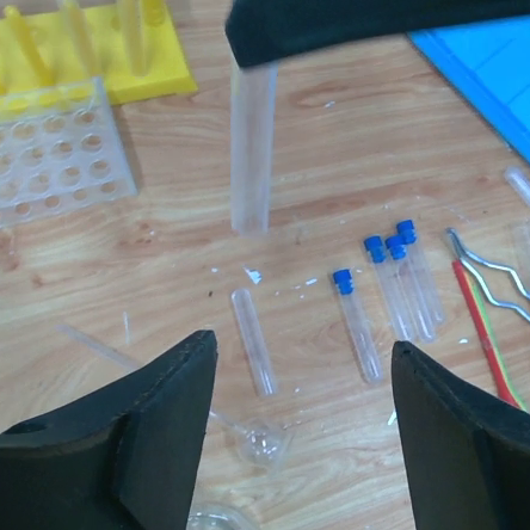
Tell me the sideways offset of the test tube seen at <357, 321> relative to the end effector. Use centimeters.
right by 3.7 centimeters
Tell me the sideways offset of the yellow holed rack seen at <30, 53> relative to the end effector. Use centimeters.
left by 17.8 centimeters
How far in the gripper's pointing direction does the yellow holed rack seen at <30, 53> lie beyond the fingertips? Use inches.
8.6 inches
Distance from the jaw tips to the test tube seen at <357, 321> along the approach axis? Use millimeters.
121 millimeters
